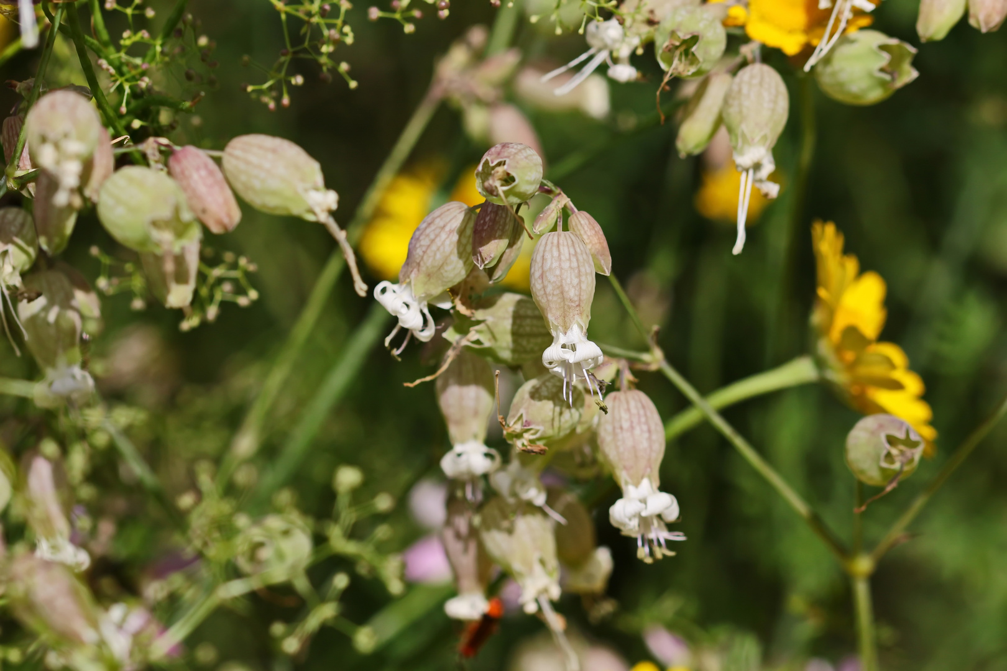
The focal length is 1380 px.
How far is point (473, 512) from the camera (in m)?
0.161
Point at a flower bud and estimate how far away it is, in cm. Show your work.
Pixel: (755, 132)
Opposite edges: (739, 253), (759, 63)
Apparent size = sqrt((759 - 739)^2 + (253 - 63)^2) = 191 px
Physical size: about 2.2 cm
Depth = focal length * physical size / apparent size = 1380 * 2.2 / 191 = 15.9 cm
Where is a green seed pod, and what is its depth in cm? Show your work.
Pixel: (278, 177)
Opposite edges: (225, 147), (334, 208)
Apparent size = sqrt((334 - 225)^2 + (208 - 147)^2) = 125 px
Physical size: about 1.3 cm
Depth = focal length * physical size / apparent size = 1380 * 1.3 / 125 = 14.4 cm
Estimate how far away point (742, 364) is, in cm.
27.7
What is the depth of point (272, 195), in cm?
14.6
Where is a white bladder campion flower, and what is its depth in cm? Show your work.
Pixel: (638, 472)
Opposite edges: (625, 389), (652, 560)
Apparent size = sqrt((652 - 625)^2 + (560 - 389)^2) = 173 px
Physical size: about 1.9 cm
Depth = focal length * physical size / apparent size = 1380 * 1.9 / 173 = 15.2 cm
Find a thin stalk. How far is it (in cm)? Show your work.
Pixel: (324, 287)
Opposite edges: (219, 481), (436, 86)
Apparent size = sqrt((436 - 219)^2 + (481 - 86)^2) = 451 px
Physical size: about 6.7 cm
Depth = focal length * physical size / apparent size = 1380 * 6.7 / 451 = 20.5 cm
